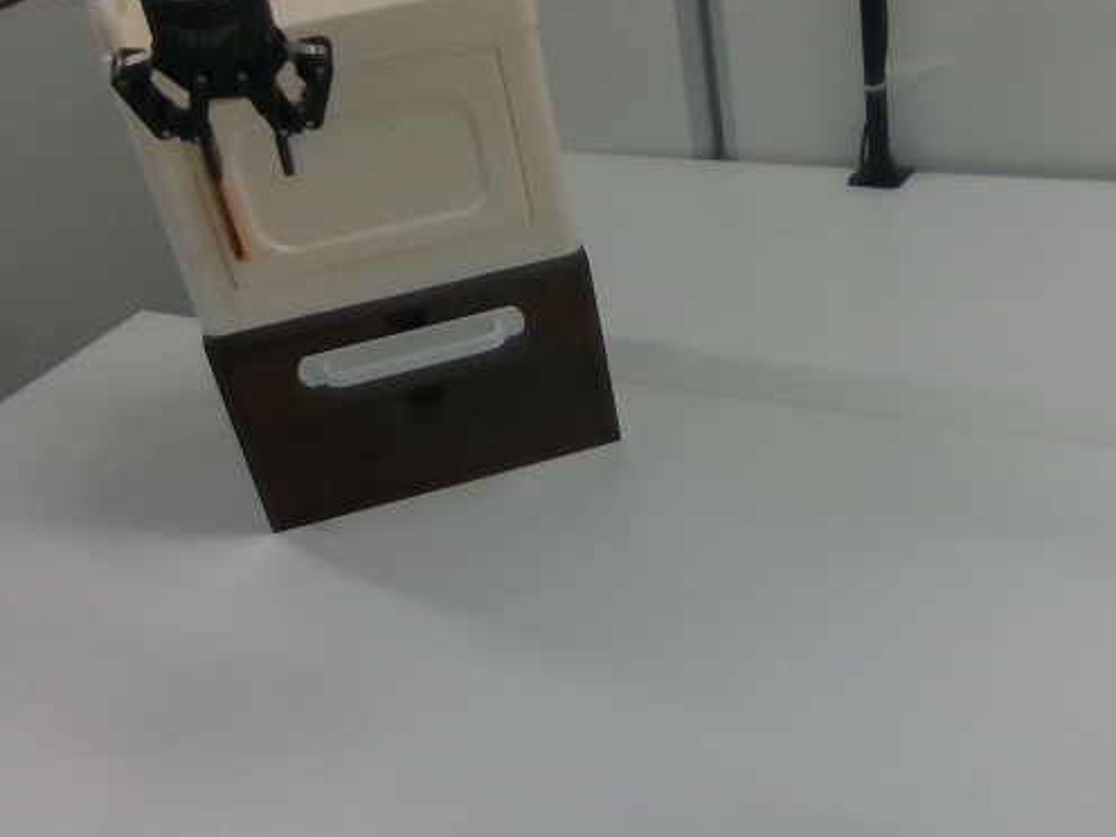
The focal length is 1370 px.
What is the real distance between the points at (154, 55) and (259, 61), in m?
0.067
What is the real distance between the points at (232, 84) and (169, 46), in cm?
5.9
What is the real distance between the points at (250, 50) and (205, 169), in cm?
13.5
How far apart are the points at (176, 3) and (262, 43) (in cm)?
5.8
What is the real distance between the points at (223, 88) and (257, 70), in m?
0.028
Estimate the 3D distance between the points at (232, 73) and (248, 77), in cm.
1.3
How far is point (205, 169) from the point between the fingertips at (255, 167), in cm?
3.4
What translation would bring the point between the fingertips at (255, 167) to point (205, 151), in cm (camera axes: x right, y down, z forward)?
-2.3, -0.3, -3.5
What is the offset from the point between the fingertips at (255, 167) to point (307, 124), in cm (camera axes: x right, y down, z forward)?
4.8, -2.0, -4.2
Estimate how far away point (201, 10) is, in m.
0.810
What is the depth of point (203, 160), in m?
0.949
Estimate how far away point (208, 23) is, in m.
0.819
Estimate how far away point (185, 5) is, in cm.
81.1
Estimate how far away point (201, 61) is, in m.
0.842
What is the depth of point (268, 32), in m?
0.859
